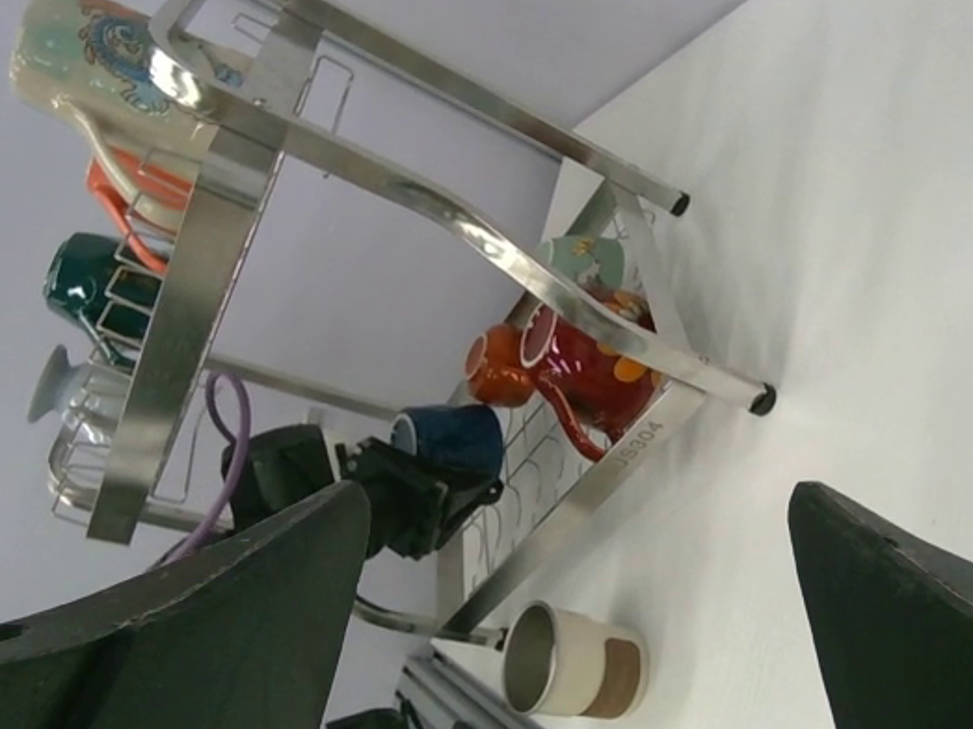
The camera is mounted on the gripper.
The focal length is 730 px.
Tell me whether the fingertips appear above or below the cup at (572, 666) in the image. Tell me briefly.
In the image, the fingertips are above the cup at (572, 666).
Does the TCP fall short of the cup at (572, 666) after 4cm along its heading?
yes
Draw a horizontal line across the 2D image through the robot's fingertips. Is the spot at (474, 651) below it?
Yes.
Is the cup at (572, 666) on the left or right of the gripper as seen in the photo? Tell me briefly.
Looks like left.
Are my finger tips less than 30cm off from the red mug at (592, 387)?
no
